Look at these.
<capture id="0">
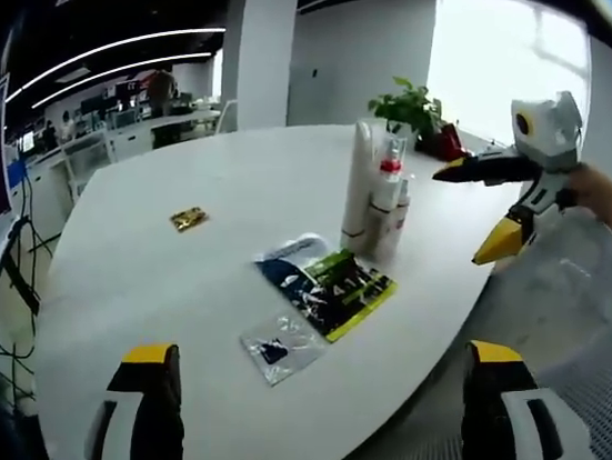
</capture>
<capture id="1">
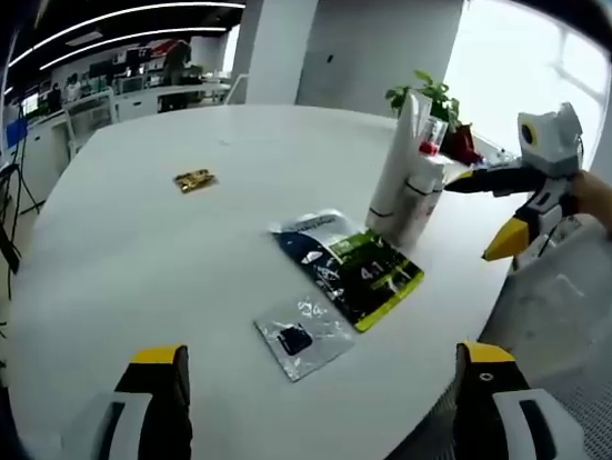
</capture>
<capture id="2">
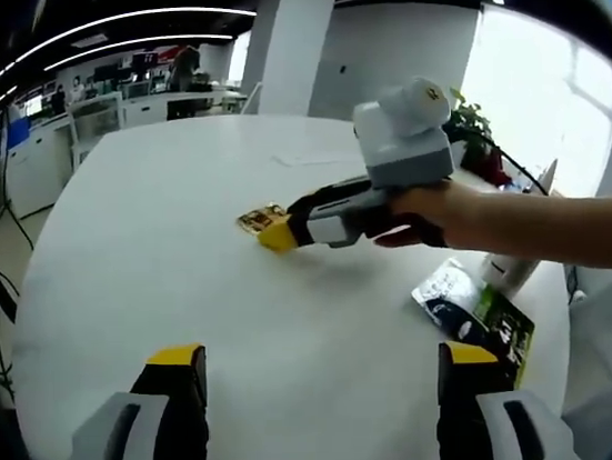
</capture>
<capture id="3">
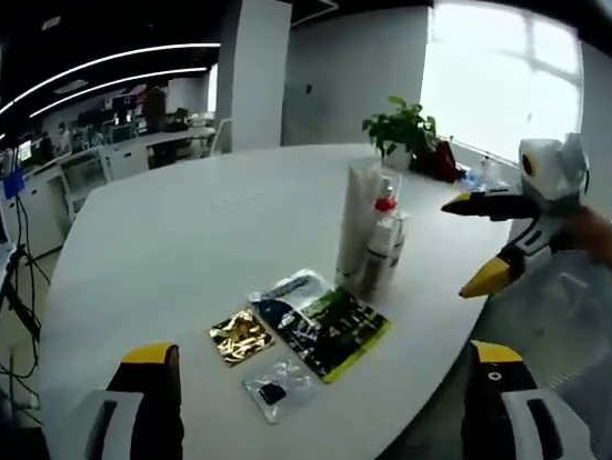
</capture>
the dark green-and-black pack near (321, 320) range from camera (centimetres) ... 28.1
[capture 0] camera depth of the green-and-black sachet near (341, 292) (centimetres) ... 27.0
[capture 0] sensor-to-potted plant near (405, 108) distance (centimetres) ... 87.3
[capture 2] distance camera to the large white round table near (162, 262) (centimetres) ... 19.0
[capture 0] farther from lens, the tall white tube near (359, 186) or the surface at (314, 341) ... tall white tube near (359, 186)
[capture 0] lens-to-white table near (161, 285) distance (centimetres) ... 26.2
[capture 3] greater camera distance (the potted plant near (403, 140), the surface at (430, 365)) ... potted plant near (403, 140)
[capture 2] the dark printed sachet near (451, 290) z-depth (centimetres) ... 21.4
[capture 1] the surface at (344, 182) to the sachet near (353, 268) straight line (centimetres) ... 21.9
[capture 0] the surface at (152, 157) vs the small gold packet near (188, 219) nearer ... small gold packet near (188, 219)
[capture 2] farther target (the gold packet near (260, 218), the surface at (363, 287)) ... gold packet near (260, 218)
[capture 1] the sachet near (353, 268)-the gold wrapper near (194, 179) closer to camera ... sachet
